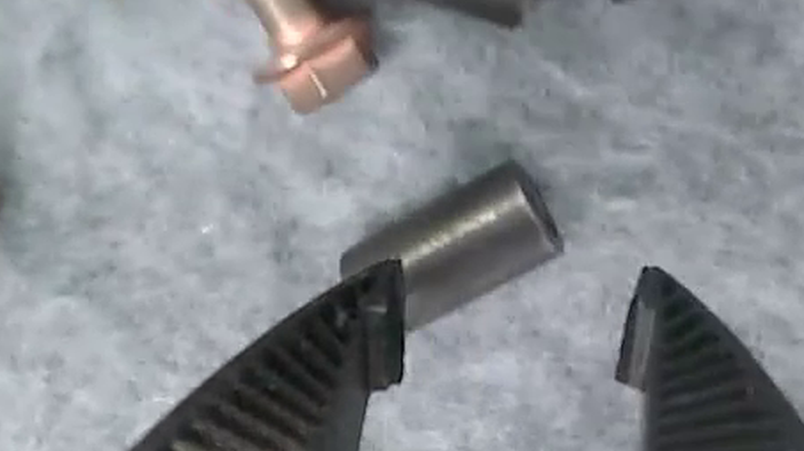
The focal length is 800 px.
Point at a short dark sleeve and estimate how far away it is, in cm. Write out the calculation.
Position in the image: (458, 245)
Opposite edges: (425, 204), (473, 297)
Size in the image = √((473 − 425)² + (297 − 204)²) = 105 px
Physical size ≈ 1.7 cm
Distance from the camera = focal length × physical size ÷ size in the image = 800 × 1.7 ÷ 105 = 13.0 cm
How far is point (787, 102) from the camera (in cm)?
13.5
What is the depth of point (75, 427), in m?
0.158
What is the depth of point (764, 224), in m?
0.141
